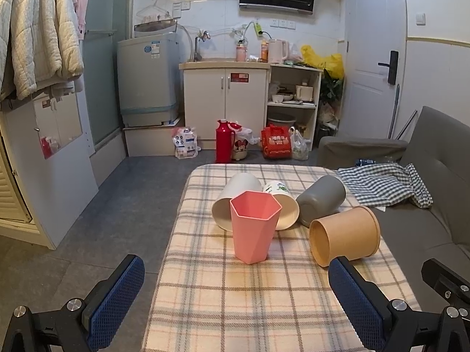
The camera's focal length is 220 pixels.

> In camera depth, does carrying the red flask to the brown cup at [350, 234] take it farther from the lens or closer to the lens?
closer
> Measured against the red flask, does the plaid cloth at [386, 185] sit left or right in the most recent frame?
right
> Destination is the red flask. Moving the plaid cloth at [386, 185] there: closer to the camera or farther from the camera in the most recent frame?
farther
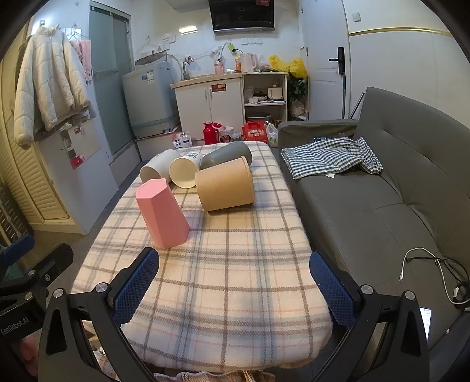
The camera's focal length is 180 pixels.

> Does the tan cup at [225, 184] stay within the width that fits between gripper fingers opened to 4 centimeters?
nope
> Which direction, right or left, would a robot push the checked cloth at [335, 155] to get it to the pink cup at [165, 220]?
left
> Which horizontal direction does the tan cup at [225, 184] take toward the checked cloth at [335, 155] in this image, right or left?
right
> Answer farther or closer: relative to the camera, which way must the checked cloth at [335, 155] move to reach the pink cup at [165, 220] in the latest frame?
closer
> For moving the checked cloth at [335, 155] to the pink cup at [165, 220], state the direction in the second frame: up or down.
down
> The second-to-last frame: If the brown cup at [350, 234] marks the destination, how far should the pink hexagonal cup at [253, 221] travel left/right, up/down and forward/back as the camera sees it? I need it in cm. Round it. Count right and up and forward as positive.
[14, -2, 1]
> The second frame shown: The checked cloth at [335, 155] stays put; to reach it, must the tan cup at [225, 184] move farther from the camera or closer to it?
farther
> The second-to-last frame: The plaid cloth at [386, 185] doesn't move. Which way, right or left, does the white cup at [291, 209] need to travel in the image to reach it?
right
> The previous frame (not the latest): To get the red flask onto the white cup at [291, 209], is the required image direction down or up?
down
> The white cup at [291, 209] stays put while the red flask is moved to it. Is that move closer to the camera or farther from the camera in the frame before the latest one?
closer
